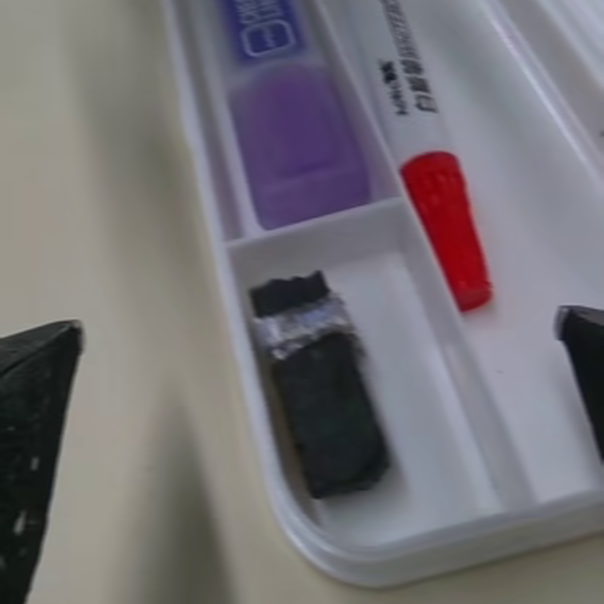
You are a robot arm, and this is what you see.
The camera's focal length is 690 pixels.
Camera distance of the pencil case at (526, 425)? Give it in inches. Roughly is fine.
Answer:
5 inches from the camera.
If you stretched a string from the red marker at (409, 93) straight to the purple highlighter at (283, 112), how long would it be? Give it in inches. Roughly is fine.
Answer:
approx 1 inch
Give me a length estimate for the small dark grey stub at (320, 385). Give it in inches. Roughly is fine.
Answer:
Approximately 2 inches.
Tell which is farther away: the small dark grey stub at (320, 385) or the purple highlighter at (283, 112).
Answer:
The purple highlighter is deeper.
